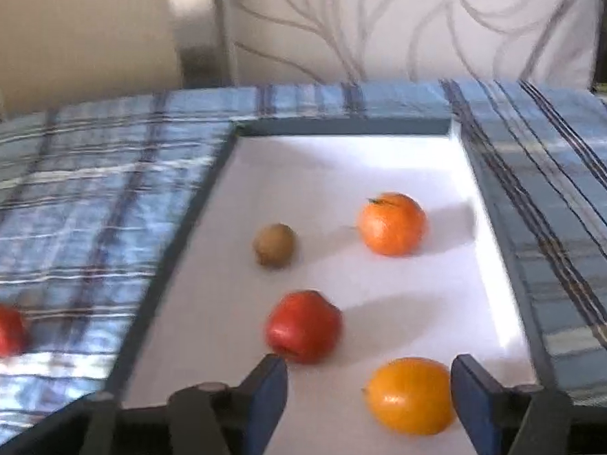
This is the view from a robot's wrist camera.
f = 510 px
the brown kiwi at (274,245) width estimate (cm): 2.5
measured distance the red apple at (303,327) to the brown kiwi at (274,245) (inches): 3.0
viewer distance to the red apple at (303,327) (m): 0.217
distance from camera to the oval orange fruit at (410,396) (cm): 18.5
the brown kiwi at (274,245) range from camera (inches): 11.1
